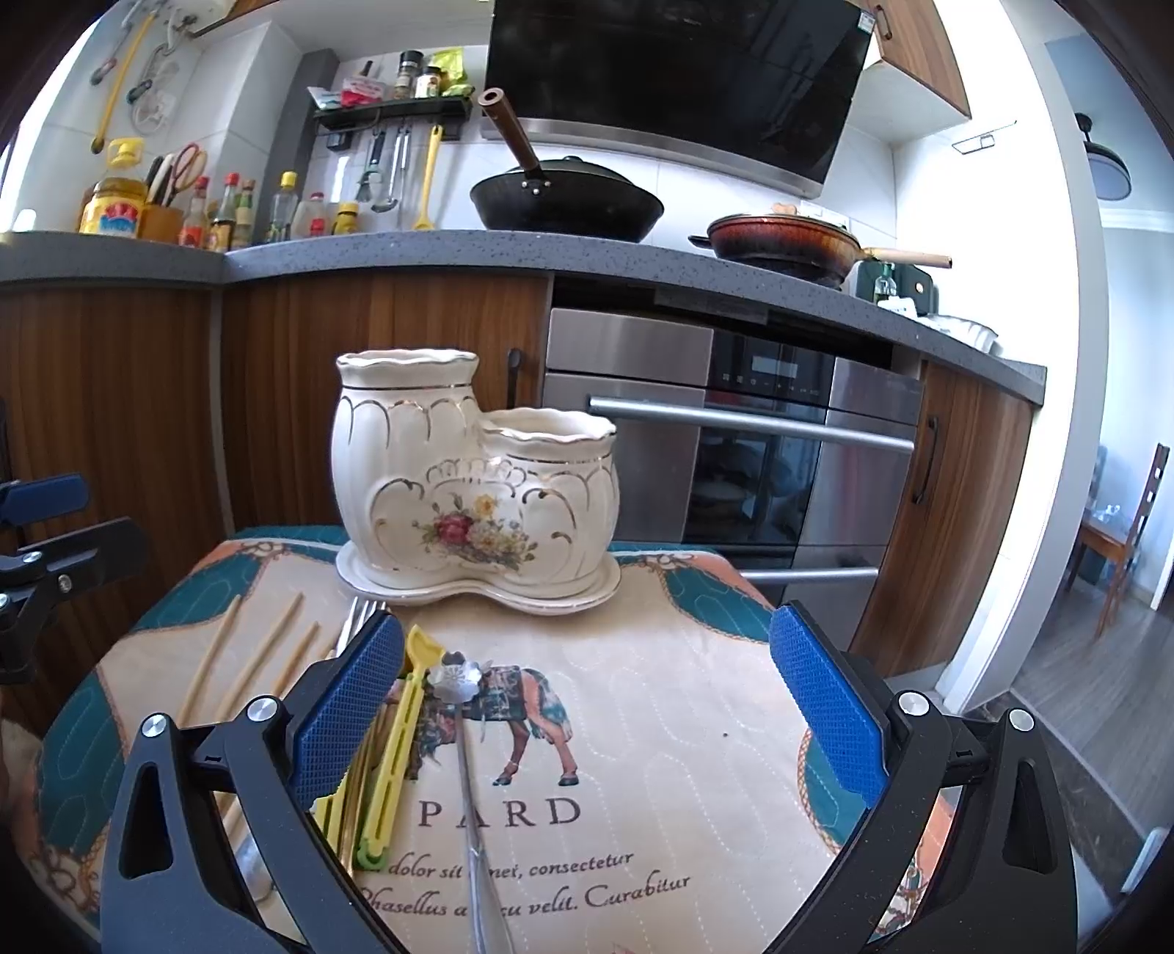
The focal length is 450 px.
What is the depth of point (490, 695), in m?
0.203
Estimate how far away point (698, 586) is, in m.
0.322
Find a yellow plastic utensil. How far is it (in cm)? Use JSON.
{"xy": [400, 742], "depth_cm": 15.8}
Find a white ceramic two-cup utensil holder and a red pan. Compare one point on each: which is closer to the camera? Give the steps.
White ceramic two-cup utensil holder: at (470, 485), depth ≈ 23.4 cm
Red pan: at (786, 239), depth ≈ 66.8 cm
Compare the depths: 23.4 < 66.8
Answer: white ceramic two-cup utensil holder
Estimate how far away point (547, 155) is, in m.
0.903
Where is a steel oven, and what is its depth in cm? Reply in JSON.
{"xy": [734, 456], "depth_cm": 57.8}
